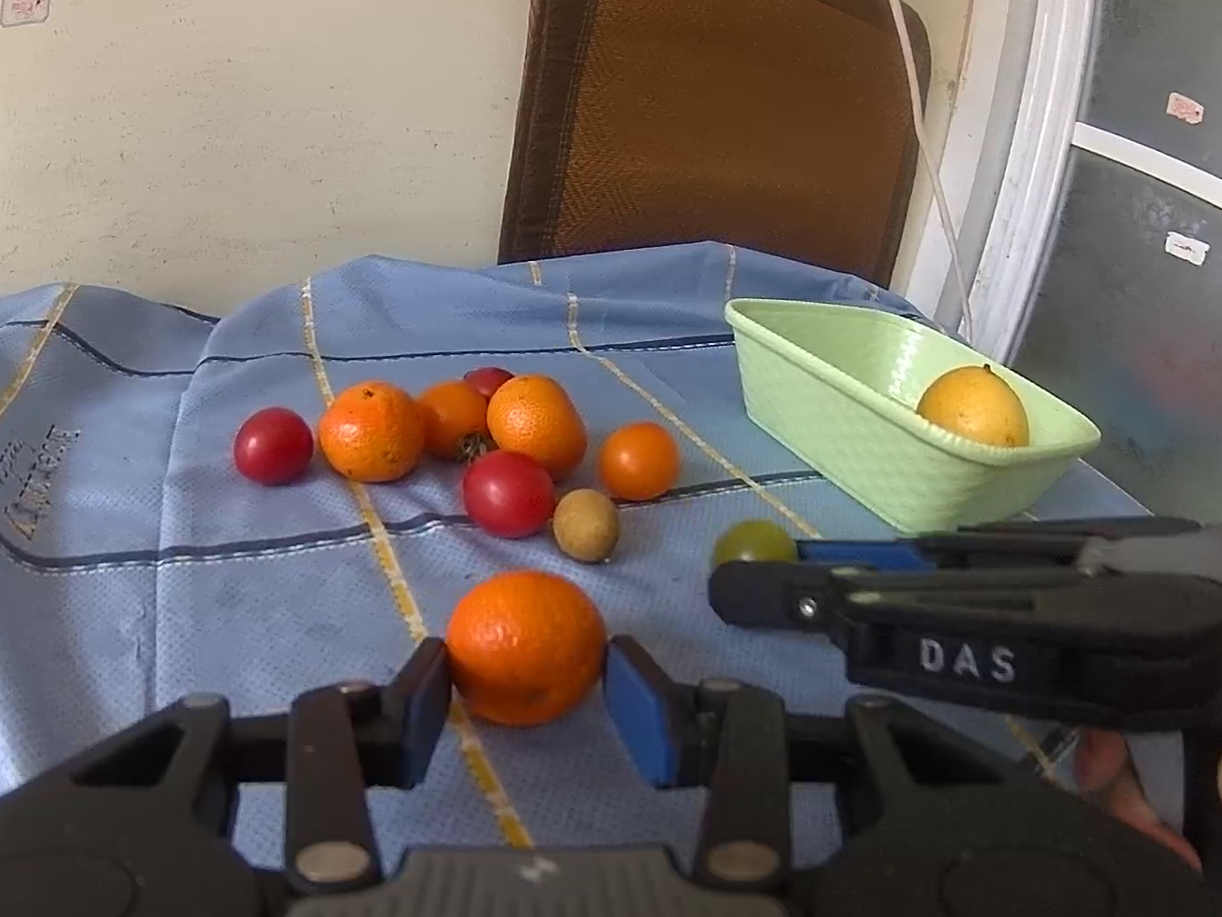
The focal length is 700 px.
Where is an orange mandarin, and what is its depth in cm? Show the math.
Pixel: (525, 647)
Endpoints: (513, 571), (543, 724)
Span in pixels = √((543 - 513)² + (724 - 571)²) = 156 px
Physical span ≈ 3.3 cm
Depth = focal length × physical span / span in pixels = 700 × 3.3 / 156 = 14.8 cm
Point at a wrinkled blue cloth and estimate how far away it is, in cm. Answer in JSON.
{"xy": [101, 598], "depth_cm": 17.1}
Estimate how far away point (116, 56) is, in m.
0.29
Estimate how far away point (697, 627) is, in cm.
19.9
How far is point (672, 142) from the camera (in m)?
0.42
